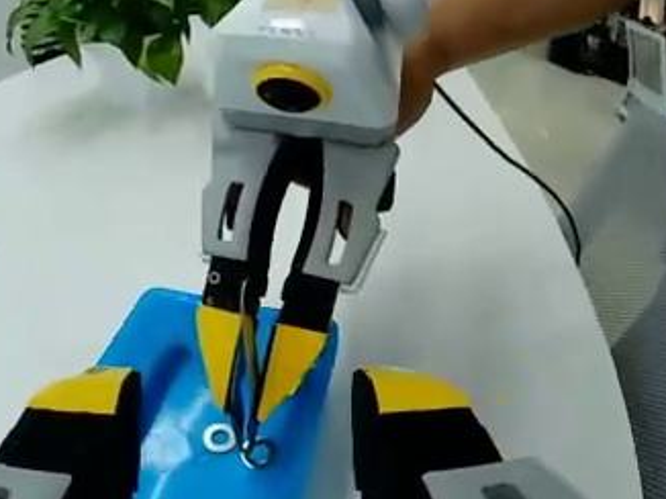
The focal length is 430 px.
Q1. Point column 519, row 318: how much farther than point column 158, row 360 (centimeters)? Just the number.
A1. 6.7

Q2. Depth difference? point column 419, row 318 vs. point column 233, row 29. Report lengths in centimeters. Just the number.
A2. 20.5

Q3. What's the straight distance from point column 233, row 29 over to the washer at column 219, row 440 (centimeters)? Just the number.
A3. 21.5

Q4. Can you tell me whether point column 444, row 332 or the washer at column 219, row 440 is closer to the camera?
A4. washer at column 219, row 440

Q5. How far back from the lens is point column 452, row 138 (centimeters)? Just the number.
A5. 61.0

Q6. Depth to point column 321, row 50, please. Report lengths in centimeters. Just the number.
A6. 12.3

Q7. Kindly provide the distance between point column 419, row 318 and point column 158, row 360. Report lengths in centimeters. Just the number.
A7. 19.2

